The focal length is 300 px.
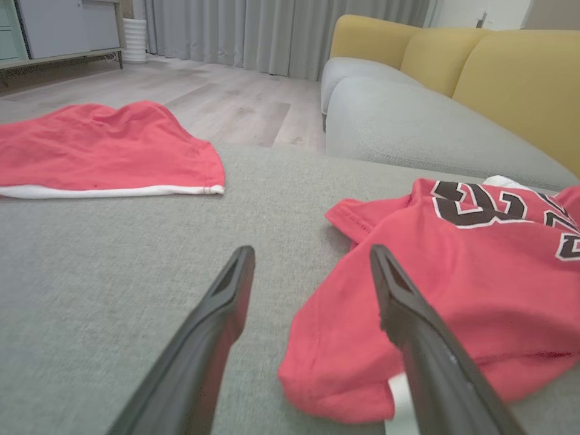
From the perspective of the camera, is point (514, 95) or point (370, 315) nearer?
point (370, 315)

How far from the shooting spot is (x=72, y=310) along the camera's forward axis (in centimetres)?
17.0

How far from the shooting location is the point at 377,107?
839 mm

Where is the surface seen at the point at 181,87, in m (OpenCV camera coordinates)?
(-0.810, -0.977, 2.305)

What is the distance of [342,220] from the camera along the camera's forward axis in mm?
225

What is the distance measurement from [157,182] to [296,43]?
3.576 metres

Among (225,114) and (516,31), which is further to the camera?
(225,114)

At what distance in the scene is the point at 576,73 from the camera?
747 millimetres

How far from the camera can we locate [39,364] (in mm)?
145

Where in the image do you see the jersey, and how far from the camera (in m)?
(498, 271), 0.193 m

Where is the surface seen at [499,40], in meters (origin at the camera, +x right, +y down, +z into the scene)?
(0.873, -0.742, 1.174)

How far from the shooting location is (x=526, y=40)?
100.9 centimetres

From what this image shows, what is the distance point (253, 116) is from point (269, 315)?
6.065ft

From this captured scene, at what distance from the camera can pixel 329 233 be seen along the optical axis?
0.246 m

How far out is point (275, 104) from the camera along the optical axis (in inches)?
88.06

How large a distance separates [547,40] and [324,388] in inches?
52.29

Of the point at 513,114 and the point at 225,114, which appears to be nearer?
the point at 513,114

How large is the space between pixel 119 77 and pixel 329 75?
1581 millimetres
